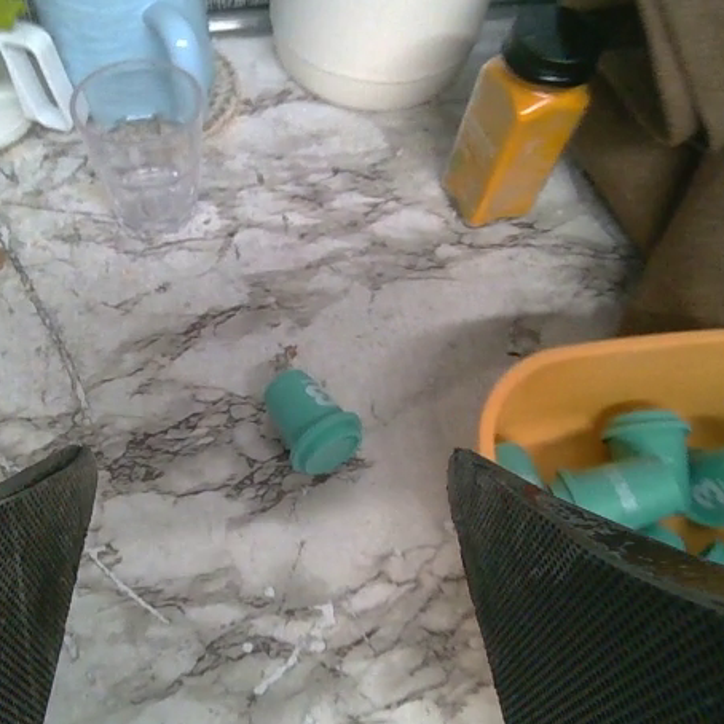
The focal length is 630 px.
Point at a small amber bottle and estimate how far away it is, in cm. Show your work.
Position in the image: (528, 99)
Endpoints: (472, 94), (566, 141)
Size in the image = √((566 − 472)² + (141 − 94)²) = 105 px
Actual size ≈ 5.2 cm
Depth = focal length × actual size / size in the image = 630 × 5.2 / 105 = 31.2 cm
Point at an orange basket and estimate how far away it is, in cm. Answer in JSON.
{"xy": [720, 378], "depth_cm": 27.2}
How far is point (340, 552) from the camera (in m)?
0.28
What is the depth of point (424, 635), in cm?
26.2
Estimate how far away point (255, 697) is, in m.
0.25
